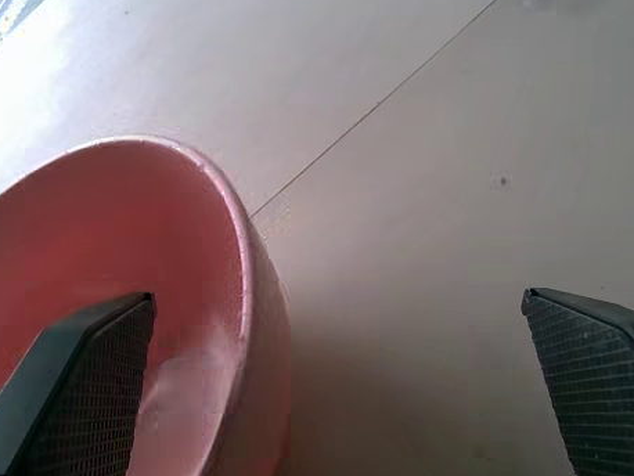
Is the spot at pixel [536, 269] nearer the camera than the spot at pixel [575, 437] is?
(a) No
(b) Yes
a
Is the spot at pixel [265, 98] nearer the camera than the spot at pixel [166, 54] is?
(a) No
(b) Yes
b
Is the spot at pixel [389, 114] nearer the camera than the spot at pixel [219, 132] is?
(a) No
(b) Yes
b
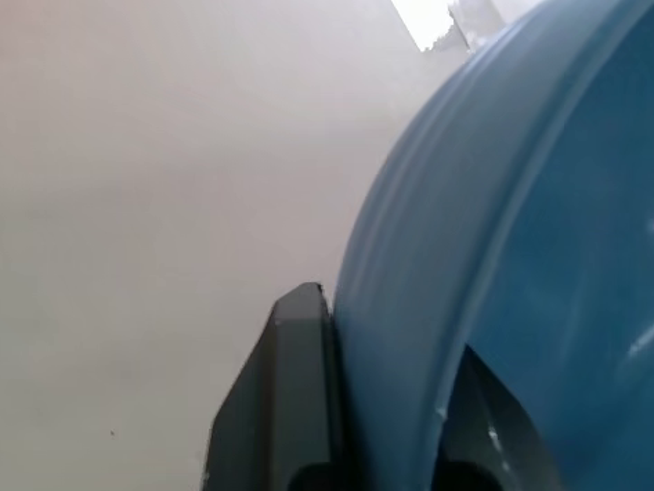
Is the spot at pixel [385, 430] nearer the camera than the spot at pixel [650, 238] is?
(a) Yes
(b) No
a
